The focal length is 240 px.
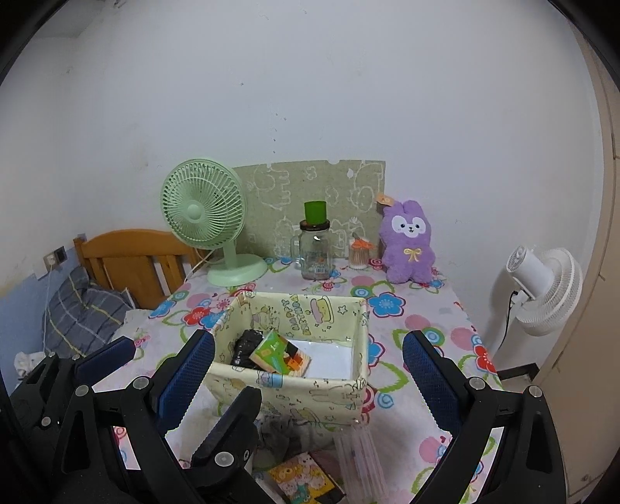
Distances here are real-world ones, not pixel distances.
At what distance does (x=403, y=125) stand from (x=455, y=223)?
322 millimetres

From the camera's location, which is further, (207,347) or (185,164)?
(185,164)

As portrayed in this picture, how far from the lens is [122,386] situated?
0.280 meters

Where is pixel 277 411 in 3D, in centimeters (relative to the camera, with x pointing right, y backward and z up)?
(-3.8, -25.0, -17.6)

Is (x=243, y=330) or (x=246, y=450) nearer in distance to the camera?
(x=246, y=450)

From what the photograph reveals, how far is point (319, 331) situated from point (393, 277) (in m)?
0.272

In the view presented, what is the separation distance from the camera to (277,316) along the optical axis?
36.7cm

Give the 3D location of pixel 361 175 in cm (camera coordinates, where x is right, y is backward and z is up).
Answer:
(14.3, -60.1, 24.5)

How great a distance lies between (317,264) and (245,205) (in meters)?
0.219

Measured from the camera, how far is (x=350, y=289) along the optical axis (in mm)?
541

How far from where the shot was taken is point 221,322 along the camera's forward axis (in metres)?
0.304

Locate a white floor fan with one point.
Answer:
(550,287)

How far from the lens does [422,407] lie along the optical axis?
25.3 cm

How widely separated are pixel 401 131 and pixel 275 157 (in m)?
0.354

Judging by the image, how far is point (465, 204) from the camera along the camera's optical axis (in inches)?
22.67

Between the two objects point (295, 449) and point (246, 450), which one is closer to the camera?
point (246, 450)

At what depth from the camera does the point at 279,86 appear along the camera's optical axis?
515 mm

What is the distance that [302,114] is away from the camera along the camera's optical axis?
0.548 m

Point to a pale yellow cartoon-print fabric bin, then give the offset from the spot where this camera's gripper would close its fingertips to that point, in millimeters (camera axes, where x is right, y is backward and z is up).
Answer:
[310, 396], offset (1, -93, -99)

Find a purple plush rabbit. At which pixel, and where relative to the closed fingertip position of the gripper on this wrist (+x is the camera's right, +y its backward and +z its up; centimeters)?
(409, 244), offset (24.0, -40.3, 8.6)

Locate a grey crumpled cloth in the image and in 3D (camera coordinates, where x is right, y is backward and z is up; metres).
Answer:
(279, 438), at (-0.029, -0.197, -0.177)
